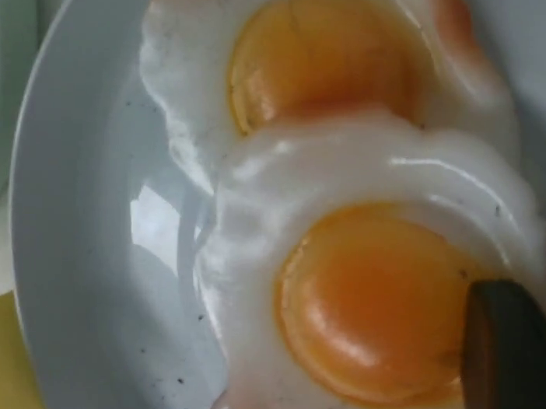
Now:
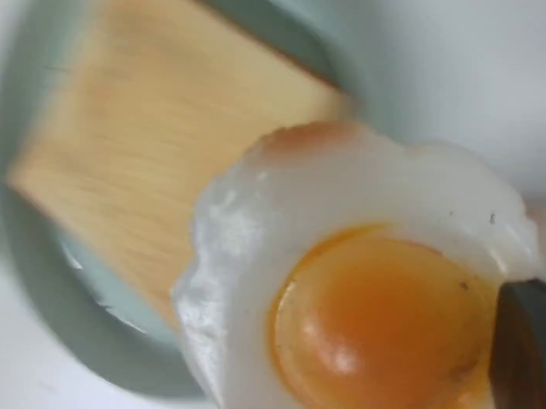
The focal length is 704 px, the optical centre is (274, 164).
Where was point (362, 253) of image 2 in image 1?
moved
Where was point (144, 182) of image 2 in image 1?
out of view
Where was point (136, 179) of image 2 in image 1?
out of view
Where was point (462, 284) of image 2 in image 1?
moved
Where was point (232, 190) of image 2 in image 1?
moved
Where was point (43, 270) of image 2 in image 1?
out of view
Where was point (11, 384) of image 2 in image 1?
out of view
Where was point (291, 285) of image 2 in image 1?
moved
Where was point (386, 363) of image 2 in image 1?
moved
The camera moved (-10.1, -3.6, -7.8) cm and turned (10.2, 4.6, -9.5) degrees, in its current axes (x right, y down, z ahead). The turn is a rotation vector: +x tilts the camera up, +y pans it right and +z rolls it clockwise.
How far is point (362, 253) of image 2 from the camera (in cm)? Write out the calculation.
Match in image 1: it moved, so can't triangulate
Estimated depth ≈ 12.2 cm
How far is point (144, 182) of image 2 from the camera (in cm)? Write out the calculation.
Match in image 1: out of view, so can't triangulate
Estimated depth ≈ 28.2 cm
